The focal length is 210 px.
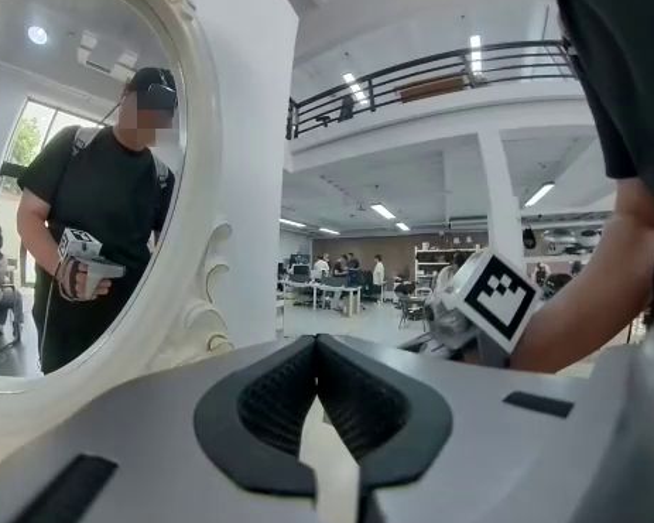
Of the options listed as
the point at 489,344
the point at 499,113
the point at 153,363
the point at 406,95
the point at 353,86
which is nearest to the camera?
the point at 489,344

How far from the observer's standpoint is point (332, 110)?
8.683 feet

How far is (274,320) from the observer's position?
0.471 metres

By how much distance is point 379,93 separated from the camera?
2.244 m

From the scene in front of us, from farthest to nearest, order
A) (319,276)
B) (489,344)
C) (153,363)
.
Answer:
(319,276), (153,363), (489,344)

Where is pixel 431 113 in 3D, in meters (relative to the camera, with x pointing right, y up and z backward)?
(1.117, 1.511, -1.785)

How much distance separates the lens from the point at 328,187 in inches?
140.85

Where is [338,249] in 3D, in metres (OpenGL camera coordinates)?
(0.284, 0.299, -5.302)

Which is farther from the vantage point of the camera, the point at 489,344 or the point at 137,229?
the point at 137,229

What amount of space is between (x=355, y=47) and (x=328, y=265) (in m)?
4.699

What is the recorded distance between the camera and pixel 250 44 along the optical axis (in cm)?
32.5

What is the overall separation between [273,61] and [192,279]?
0.576 m

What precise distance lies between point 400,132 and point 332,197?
6.857 ft

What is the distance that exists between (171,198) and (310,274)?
5.044 metres

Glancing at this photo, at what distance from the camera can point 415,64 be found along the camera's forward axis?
201.3cm

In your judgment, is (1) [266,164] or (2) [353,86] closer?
(1) [266,164]

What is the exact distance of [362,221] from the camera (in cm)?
485.5

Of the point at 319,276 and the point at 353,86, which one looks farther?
the point at 319,276

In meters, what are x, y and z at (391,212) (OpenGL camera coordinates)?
(1.420, 1.043, -4.434)

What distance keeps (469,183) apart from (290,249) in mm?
4044

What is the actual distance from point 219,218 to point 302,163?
2.767 m

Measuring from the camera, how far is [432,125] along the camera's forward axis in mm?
1822

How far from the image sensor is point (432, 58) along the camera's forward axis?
1.889 m
